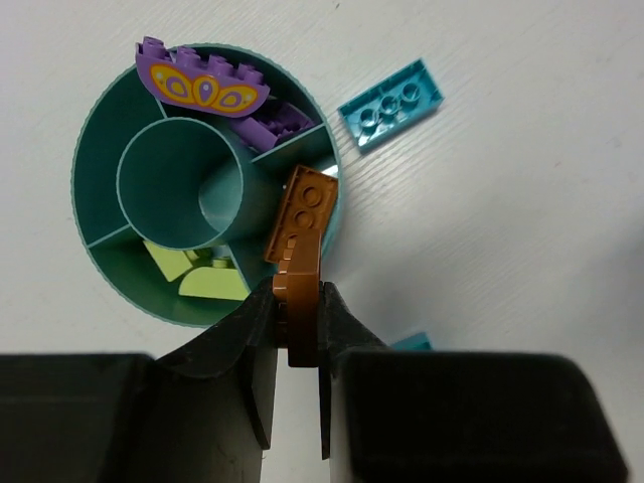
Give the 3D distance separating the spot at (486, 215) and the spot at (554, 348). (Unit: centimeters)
10.7
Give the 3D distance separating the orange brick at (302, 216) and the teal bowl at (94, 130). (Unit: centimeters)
12.7
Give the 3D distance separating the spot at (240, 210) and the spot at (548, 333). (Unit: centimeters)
23.6
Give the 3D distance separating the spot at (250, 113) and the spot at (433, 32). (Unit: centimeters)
16.1
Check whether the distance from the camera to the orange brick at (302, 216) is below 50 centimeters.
Yes
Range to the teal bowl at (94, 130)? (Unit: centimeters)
21.6
